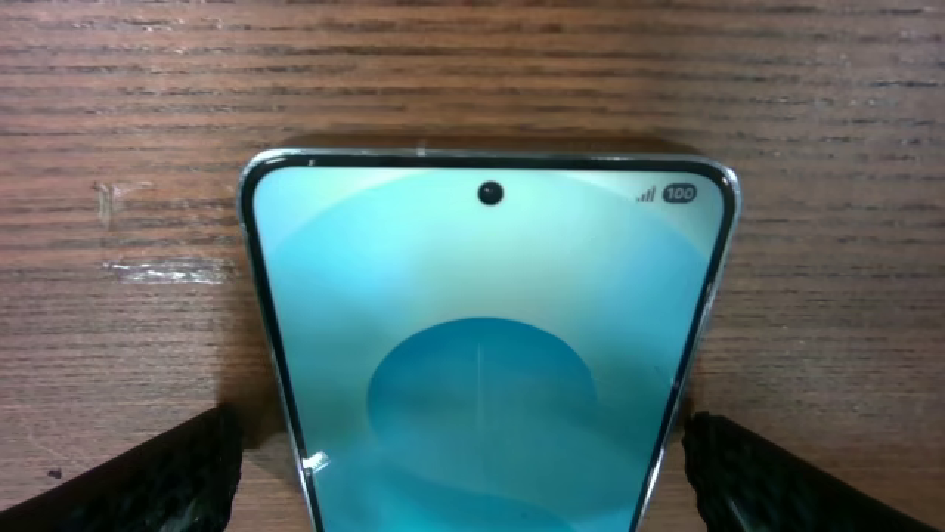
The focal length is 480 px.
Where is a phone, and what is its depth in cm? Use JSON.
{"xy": [488, 281], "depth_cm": 7.3}
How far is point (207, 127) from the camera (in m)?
0.069
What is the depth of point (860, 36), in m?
0.066
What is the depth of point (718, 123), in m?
0.071
